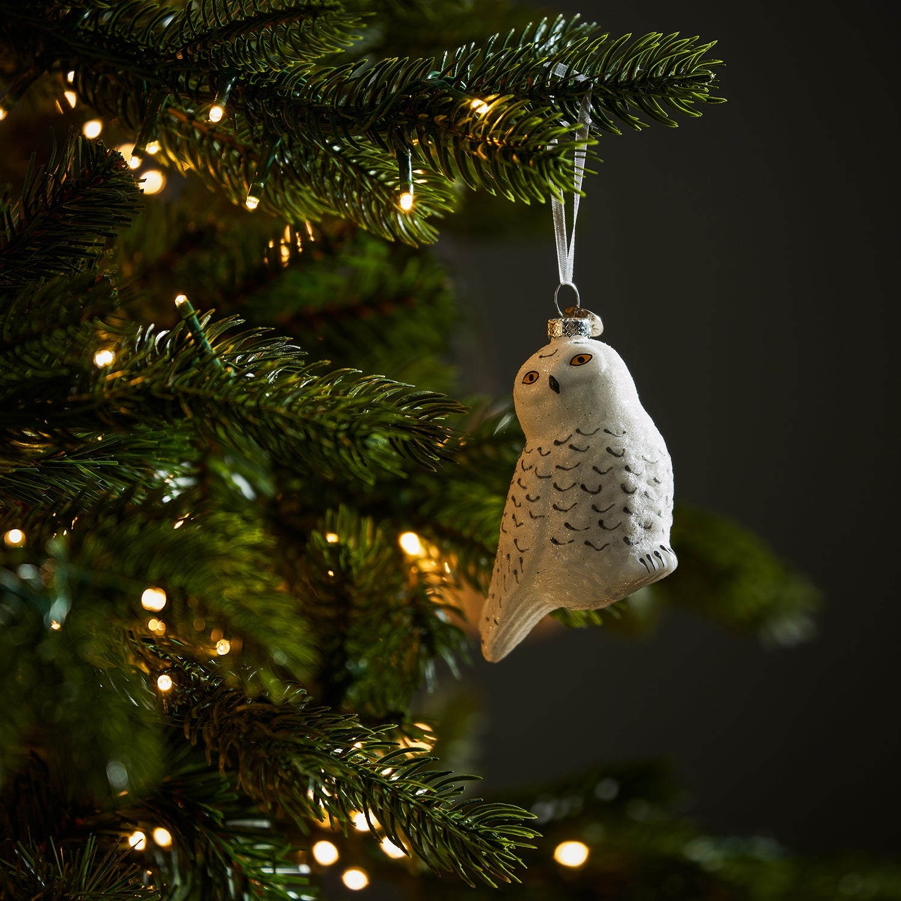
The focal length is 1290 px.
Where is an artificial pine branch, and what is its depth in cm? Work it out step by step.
Location: (348, 776)
Edge pixels: (148, 649), (515, 854)
Apparent size = sqrt((515 - 148)**2 + (854 - 649)**2) = 420 px
Actual size ~ 11.3 cm
Distance from the camera = focal length * actual size / apparent size = 1290 * 11.3 / 420 = 34.7 cm
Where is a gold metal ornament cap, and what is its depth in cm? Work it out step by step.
Location: (576, 324)
Edge pixels: (548, 326), (602, 322)
Apparent size = sqrt((602 - 548)**2 + (326 - 322)**2) = 54 px
Actual size ~ 1.8 cm
Distance from the camera = focal length * actual size / apparent size = 1290 * 1.8 / 54 = 43.0 cm
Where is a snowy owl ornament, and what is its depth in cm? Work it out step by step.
Location: (578, 477)
Edge pixels: (569, 608), (583, 104)
Apparent size = sqrt((583 - 569)**2 + (608 - 104)**2) = 504 px
Actual size ~ 15.8 cm
Distance from the camera = focal length * actual size / apparent size = 1290 * 15.8 / 504 = 40.4 cm
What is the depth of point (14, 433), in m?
0.36
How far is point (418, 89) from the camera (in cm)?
34.5
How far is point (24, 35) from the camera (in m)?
0.38
